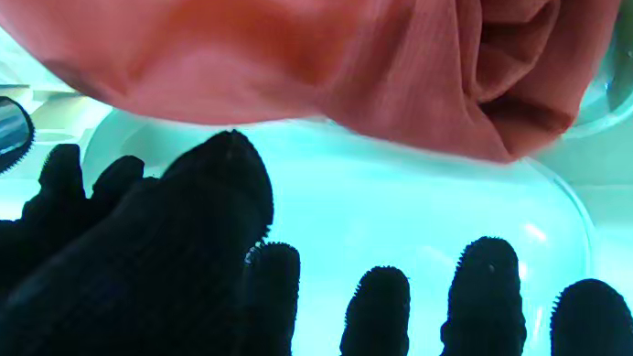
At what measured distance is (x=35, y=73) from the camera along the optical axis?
1.685ft

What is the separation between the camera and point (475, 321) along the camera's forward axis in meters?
0.117

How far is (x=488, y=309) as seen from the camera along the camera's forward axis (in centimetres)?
11.8

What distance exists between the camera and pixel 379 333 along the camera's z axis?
0.417ft

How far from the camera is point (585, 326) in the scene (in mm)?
112

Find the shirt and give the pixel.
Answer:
(285, 4)

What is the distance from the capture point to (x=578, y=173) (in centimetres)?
28.1

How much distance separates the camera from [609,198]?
0.893 ft

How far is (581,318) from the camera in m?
0.113
